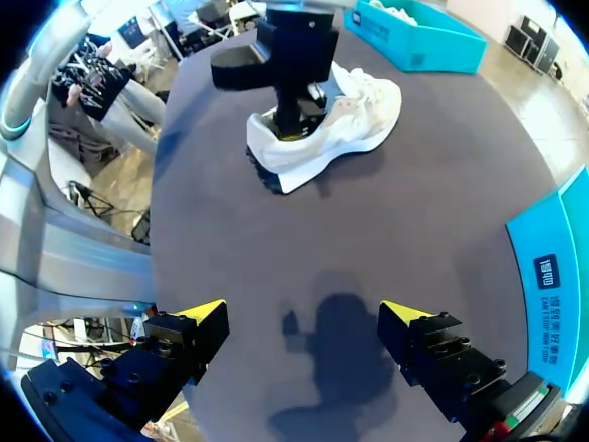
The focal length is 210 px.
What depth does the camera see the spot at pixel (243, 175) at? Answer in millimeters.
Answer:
351 mm, roughly.
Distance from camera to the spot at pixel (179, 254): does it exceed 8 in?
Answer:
yes
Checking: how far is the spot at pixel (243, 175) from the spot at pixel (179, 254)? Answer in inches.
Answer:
Estimated: 7.1 in.
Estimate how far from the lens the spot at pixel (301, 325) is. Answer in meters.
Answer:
Somewhere near 0.260 m.
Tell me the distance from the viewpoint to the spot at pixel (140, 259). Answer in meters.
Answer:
0.588 m from the camera.
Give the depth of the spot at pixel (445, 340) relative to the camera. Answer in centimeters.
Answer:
The depth is 6.3 cm.
